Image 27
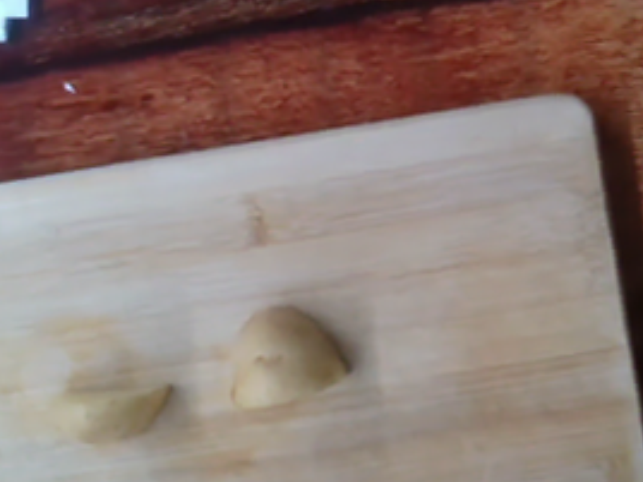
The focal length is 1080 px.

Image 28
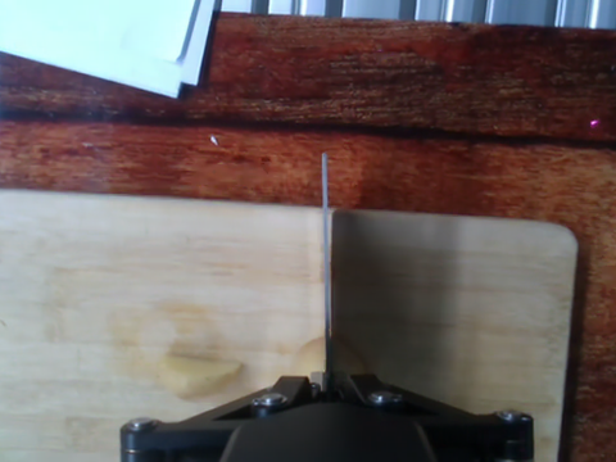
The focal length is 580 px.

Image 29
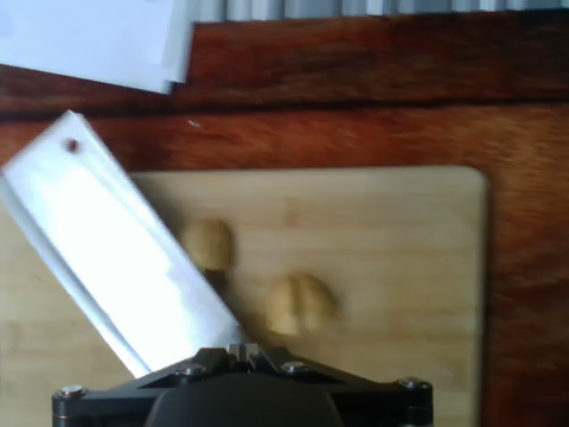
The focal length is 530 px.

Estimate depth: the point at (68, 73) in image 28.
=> 31.8 cm
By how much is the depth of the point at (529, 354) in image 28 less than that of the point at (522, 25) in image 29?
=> 7.9 cm
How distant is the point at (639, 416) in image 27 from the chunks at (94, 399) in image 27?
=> 20.1 cm
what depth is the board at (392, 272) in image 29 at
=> 37.1 cm
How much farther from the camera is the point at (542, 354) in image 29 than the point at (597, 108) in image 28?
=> 9.4 cm
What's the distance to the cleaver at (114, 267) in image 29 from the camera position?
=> 34.4 cm
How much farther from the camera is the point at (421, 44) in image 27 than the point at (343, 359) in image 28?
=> 11.3 cm
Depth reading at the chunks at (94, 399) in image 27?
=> 41.0 cm
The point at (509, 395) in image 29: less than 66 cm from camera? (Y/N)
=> Y
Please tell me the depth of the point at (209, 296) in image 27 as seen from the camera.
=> 41.4 cm
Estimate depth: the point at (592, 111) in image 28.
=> 31.1 cm
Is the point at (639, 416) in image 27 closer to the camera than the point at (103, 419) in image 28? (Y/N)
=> N
